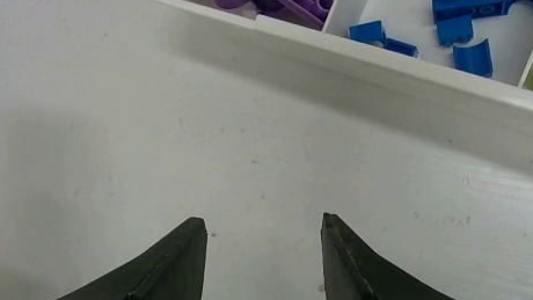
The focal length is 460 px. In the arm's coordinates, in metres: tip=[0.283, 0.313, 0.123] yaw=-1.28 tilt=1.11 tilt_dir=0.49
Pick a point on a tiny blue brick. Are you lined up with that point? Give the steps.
Tiny blue brick: at (371, 33)
Spot straight below the gripper: (342, 237)
Gap right in the picture ≈ 0.026 m
Gap up in the picture ≈ 0.098 m
Picture right, in the arm's axes = (cos(yaw), sin(yaw)) = (cos(-1.28), sin(-1.28)) = (0.287, -0.958)
Picture up, in the arm's axes = (-sin(yaw), cos(yaw)) = (0.958, 0.287)
Move = gap right × picture right + gap up × picture up = 0.026 × (0.287, -0.958) + 0.098 × (0.958, 0.287) = (0.101, 0.003) m
New position = tip + move = (0.283, 0.313) + (0.101, 0.003) = (0.384, 0.316) m
Distance to move = √(0.101² + 0.003²) = 0.101 m
Lined up (within 0.02 m)? 0.101 ≥ 0.02, so no
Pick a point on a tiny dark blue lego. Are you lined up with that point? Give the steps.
Tiny dark blue lego: at (471, 59)
Spot straight below the gripper: (342, 237)
Gap right in the picture ≈ 0.070 m
Gap up in the picture ≈ 0.080 m
Picture right, in the arm's axes = (cos(yaw), sin(yaw)) = (cos(-1.28), sin(-1.28)) = (0.287, -0.958)
Picture up, in the arm's axes = (-sin(yaw), cos(yaw)) = (0.958, 0.287)
Move = gap right × picture right + gap up × picture up = 0.070 × (0.287, -0.958) + 0.080 × (0.958, 0.287) = (0.097, -0.044) m
New position = tip + move = (0.283, 0.313) + (0.097, -0.044) = (0.380, 0.269) m
Distance to move = √(0.097² + (-0.044)²) = 0.107 m
Lined up (within 0.02 m)? 0.107 ≥ 0.02, so no
